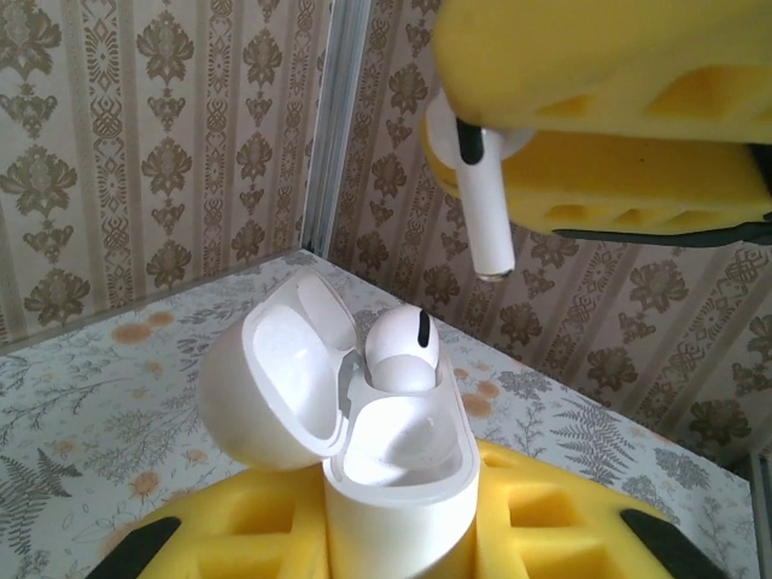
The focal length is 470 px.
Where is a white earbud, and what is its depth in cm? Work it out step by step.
Location: (403, 340)
Opposite edges: (366, 349), (438, 349)
Span in pixels = 438 - 366 = 72 px
Actual span ≈ 1.3 cm
Distance = focal length × actual span / span in pixels = 470 × 1.3 / 72 = 8.5 cm
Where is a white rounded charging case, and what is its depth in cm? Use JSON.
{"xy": [287, 401], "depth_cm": 5.7}
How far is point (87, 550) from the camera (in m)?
0.334
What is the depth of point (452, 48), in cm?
5.6
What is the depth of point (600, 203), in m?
0.082
